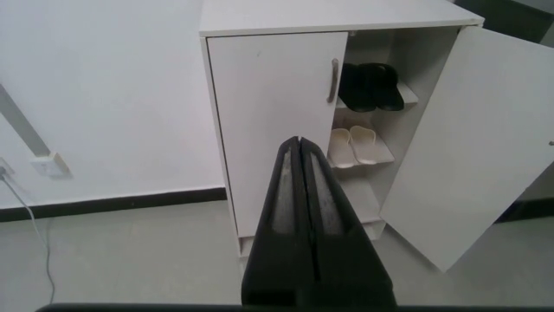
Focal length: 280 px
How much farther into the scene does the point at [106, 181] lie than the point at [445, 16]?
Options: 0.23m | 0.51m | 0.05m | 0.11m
0.51m
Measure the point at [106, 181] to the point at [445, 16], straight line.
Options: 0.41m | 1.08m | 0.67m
1.08m
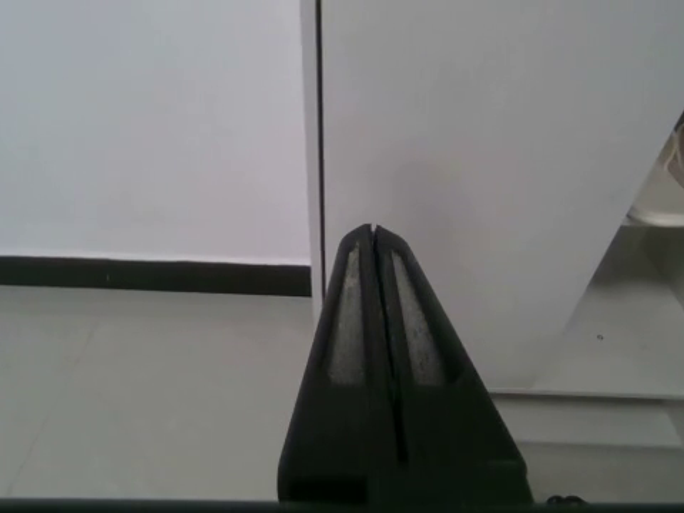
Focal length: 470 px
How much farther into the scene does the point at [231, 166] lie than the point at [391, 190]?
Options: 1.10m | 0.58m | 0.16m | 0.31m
0.31m
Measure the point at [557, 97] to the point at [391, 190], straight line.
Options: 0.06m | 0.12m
0.12m
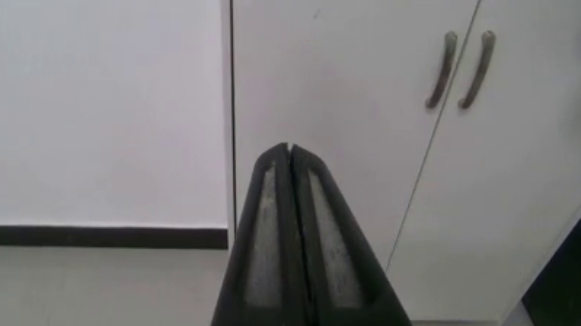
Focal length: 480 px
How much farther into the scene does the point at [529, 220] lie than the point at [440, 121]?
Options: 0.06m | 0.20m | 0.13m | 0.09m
0.13m
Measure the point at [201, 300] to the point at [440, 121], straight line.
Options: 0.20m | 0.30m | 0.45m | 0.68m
0.68m
